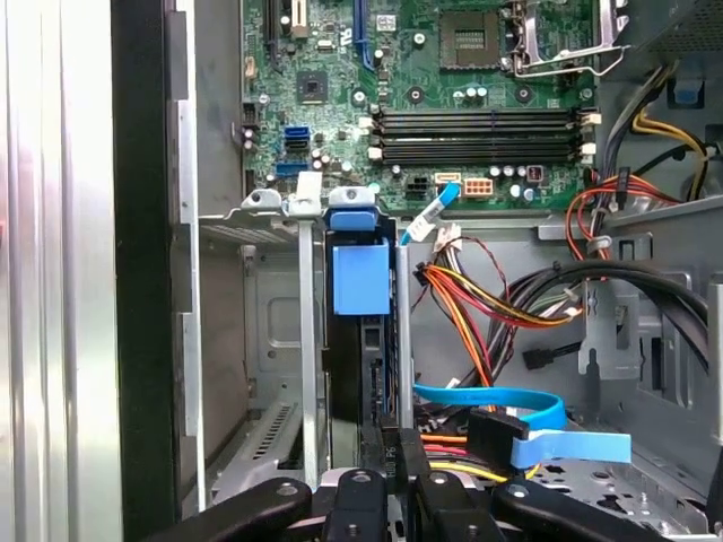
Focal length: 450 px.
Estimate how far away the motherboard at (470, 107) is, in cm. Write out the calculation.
True size ≈ 23.9 cm
Edge pixels: (243, 107), (593, 107)
Apparent size = 593 − 243 = 350 px
Distance from the camera = focal length × true size / apparent size = 450 × 23.9 / 350 = 30.7 cm
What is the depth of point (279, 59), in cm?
30.5
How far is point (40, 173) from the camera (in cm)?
32.6
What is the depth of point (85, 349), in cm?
32.8
